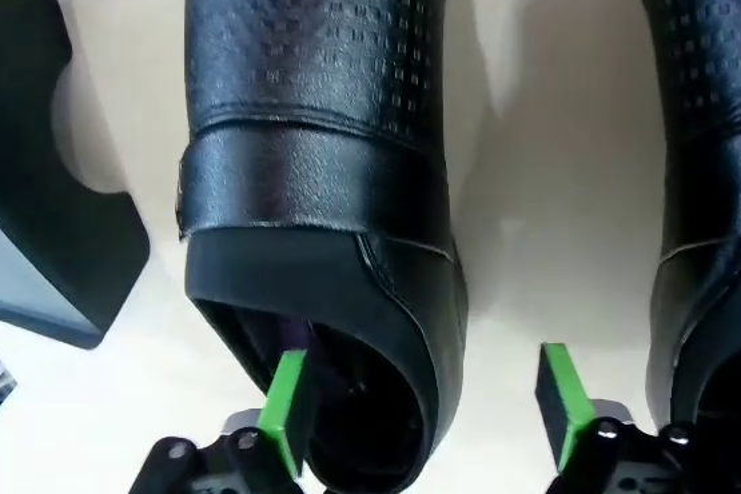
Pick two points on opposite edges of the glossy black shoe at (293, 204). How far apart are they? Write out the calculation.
True span ≈ 7.6 cm
Edges: (179, 210), (447, 196)
Span in pixels = √((447 − 179)² + (210 − 196)²) = 268 px
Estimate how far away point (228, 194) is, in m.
0.111
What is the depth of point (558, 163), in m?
0.174
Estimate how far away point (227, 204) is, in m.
0.111
